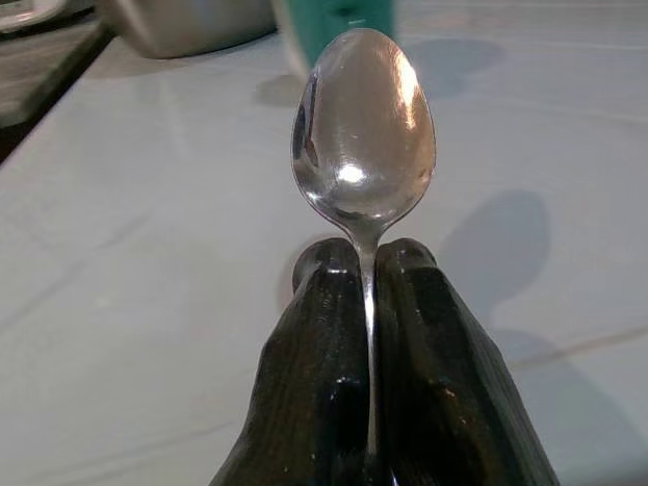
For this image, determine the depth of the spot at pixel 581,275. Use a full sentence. Relative to the camera, the spot at pixel 581,275 sits at a depth of 13cm.
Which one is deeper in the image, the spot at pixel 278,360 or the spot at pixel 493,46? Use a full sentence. Of the two, the spot at pixel 493,46 and the spot at pixel 278,360, the farther is the spot at pixel 493,46.
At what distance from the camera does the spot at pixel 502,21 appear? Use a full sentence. Along the camera's viewing axis, the spot at pixel 502,21 is 33cm out.
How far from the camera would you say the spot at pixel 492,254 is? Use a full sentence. The spot at pixel 492,254 lies at roughly 14cm from the camera.
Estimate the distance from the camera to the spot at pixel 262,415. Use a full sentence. The scene depth at the spot at pixel 262,415 is 6cm.
